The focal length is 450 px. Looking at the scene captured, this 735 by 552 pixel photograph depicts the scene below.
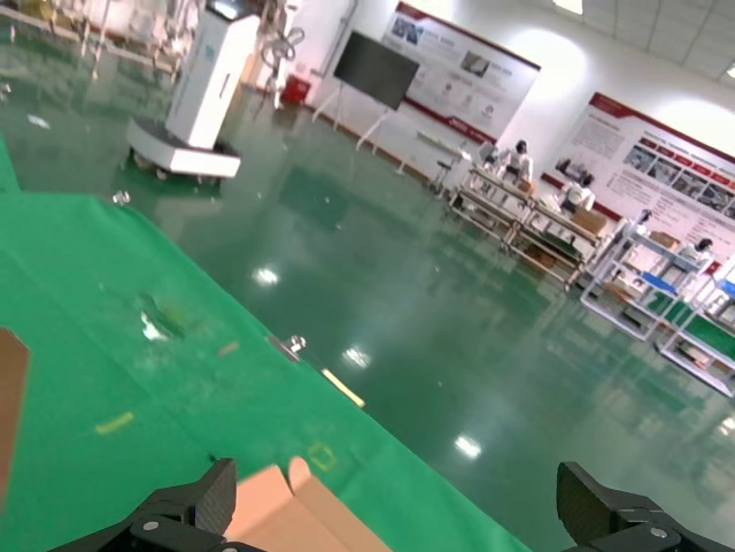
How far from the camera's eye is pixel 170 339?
0.712 metres

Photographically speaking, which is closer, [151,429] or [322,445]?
[151,429]

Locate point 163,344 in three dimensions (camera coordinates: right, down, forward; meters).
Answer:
(-0.320, 0.101, 0.695)

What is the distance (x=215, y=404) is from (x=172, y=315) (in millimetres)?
199

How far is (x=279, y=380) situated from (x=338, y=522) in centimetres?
26.0

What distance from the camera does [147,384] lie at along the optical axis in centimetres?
61.9

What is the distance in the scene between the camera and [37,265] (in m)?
0.712

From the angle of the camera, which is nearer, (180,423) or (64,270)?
(180,423)

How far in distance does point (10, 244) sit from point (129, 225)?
226mm

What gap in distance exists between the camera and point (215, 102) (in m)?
2.816

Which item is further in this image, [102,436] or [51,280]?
[51,280]

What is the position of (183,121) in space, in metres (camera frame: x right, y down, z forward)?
(-1.180, -0.995, 2.825)

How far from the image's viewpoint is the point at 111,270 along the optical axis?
784 mm

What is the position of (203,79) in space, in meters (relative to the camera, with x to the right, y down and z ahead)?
(-1.002, -1.199, 2.695)

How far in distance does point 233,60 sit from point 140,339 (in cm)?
252.2

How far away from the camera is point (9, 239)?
0.730 metres

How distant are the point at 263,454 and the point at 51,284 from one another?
16.73 inches

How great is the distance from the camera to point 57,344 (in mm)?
604

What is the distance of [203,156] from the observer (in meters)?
2.924

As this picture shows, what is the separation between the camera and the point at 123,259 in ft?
2.706

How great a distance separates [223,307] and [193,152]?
231.8cm
